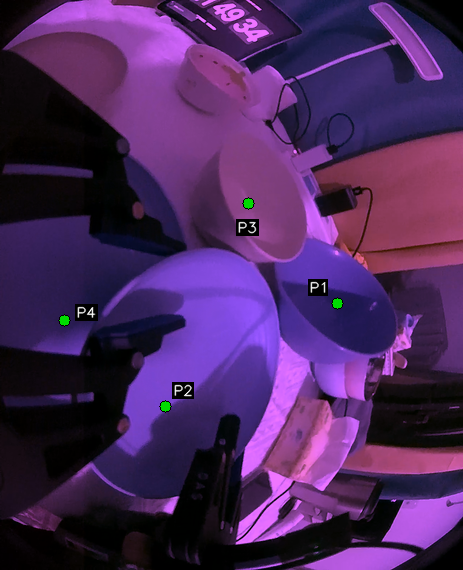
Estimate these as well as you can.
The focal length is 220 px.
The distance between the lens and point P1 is 27 cm.
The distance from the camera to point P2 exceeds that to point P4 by 4 cm.
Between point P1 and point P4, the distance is 30 cm.
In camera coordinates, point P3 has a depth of 24 cm.
